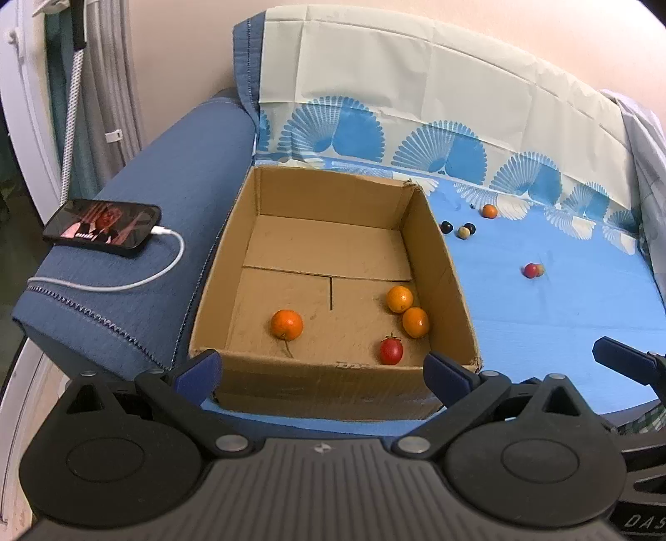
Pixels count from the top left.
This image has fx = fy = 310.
Input: Does moving the cardboard box seen at 320,245 to where the phone seen at 107,226 is mean moving it farther from the camera or closer to the camera?
Output: closer
Input: Should the phone seen at 107,226 be moved right or left so that it lands in the horizontal middle of the photo?
Output: right
Input: For the phone seen at 107,226 to end up at the orange seen at 398,297, does it shift right or left?
Output: right
Input: On the screen, to get to the small red fruit seen at 391,346, which vertical direction does the cardboard box seen at 320,245 need to take?
Output: down
Input: Is the orange seen at 398,297 too wide for a parallel gripper with a 2cm stroke?
Output: Yes
Input: To head to the small red fruit seen at 391,346, should the phone seen at 107,226 move down or up in the image?
Output: down
Input: To reach the phone seen at 107,226, which way would the cardboard box seen at 320,245 need to slide across the image, right or left?
Output: left
Input: How does the orange seen at 398,297 compare with the phone seen at 107,226 in distance from the camera? Answer closer or farther.
Output: farther
